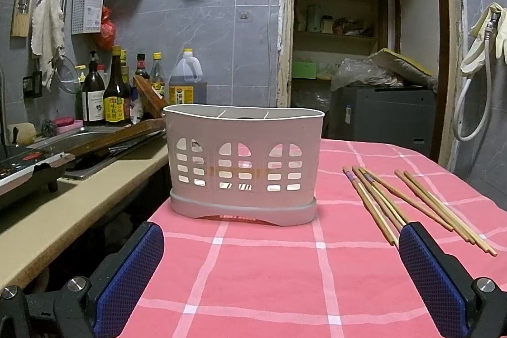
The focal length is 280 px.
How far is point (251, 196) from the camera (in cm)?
31.0
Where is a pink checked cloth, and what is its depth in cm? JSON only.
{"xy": [255, 325], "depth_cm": 16.7}
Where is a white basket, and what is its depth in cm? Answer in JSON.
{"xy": [235, 161], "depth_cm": 29.8}
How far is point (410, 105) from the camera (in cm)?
136.2
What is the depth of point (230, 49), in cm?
95.1
